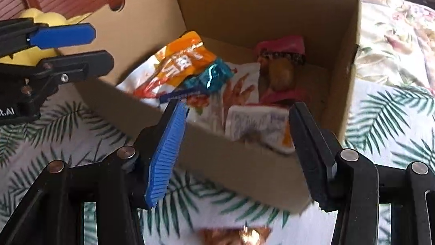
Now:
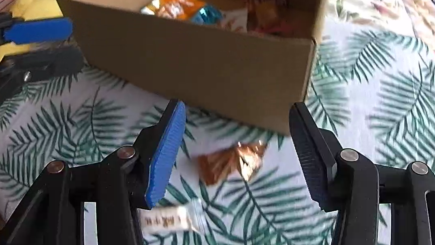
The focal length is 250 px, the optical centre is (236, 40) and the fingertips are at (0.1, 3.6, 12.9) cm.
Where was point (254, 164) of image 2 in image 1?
[257, 244]
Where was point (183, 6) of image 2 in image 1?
[191, 58]
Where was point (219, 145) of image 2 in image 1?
[223, 223]
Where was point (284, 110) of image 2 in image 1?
[293, 189]
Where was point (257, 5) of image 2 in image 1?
[270, 61]
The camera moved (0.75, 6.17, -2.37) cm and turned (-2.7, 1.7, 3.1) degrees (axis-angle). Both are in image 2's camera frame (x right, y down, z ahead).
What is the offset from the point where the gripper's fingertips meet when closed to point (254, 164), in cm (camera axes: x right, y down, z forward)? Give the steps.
Same point in image 1: (257, 244)
Lens distortion: too large to triangulate
Depth by eye ≈ 19.5 cm
Right of the camera ≈ 1.5 cm
Down from the camera ≈ 10.6 cm
Offset = (right, down, depth) - fingertips = (1.5, 10.6, 19.5) - (0.1, 3.6, 12.9) = (1.4, 7.0, 6.6) cm
Between the fingers? no
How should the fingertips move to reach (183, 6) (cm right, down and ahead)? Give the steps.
Same point in image 1: (191, 58)
Lens distortion: small
Without the rotation = (191, 58) rotated by (2.7, -1.7, -3.1) degrees = (184, 49)
Parallax in y = 49 - 6 = 43 px
Pixels from centre = 49 - 40 = 9 px
Depth = (focal length × move down - pixels from centre × move ahead) / parallax = (250 × 6.17 - 9 × (-2.37)) / 43 = (1542.5 - (-21.33)) / 43 = 1563.83 / 43 = 36.4 cm
Right of the camera ≈ -7.9 cm
Down from the camera ≈ -5.0 cm
Offset = (right, down, depth) - fingertips = (-7.9, -5.0, 36.4) - (0.1, 3.6, 12.9) = (-8.0, -8.6, 23.5) cm
Between the fingers? no
